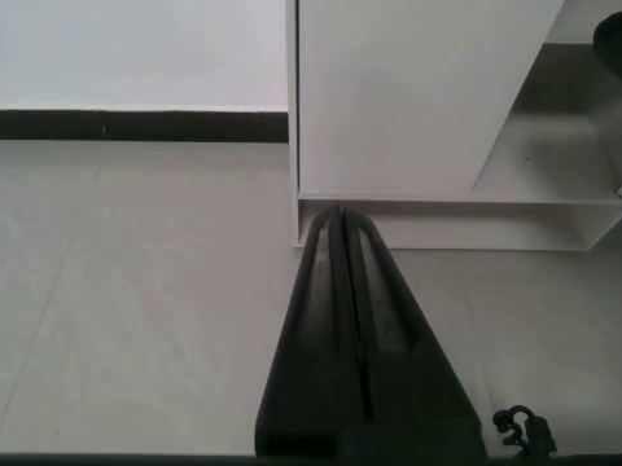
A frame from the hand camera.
From the look of it, pixel (96, 337) is 53.5 cm from the camera.
In this image, the depth of pixel (302, 29) is roughly 35.1 cm.
The camera is separated from pixel (69, 44) by 60.1 cm.
Looking through the camera, pixel (101, 242) is about 61.5 cm away.
Looking at pixel (511, 45) and pixel (541, 255), the one further back is pixel (541, 255).
